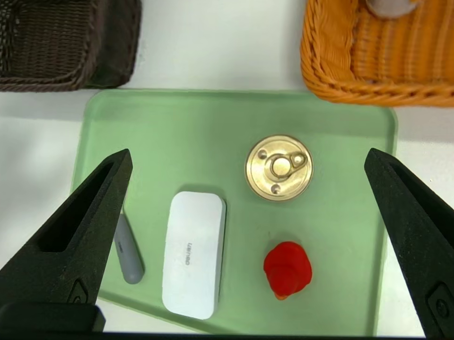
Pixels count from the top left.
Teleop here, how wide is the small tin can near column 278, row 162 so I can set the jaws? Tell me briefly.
Probably around 6.3 centimetres.
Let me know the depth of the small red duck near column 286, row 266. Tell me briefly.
Somewhere near 28.4 centimetres.
